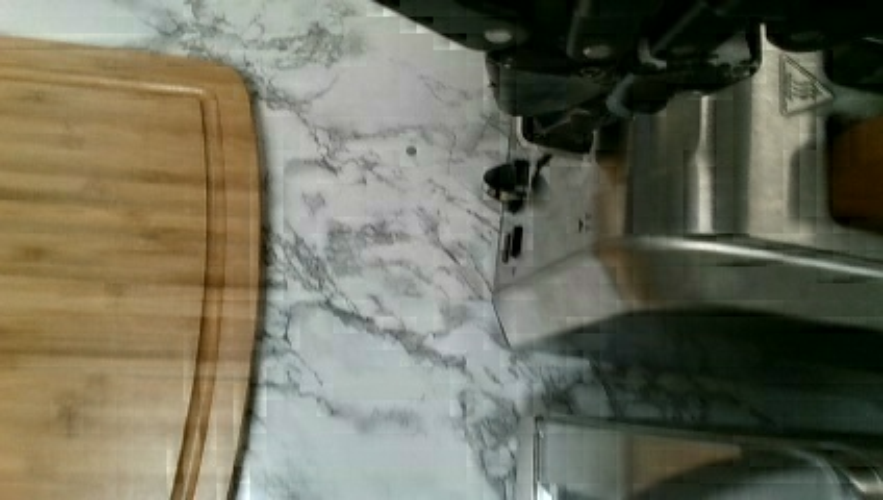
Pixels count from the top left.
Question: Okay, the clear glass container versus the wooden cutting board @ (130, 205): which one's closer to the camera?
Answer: the clear glass container

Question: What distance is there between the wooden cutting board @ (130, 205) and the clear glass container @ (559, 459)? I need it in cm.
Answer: roughly 24.1 cm

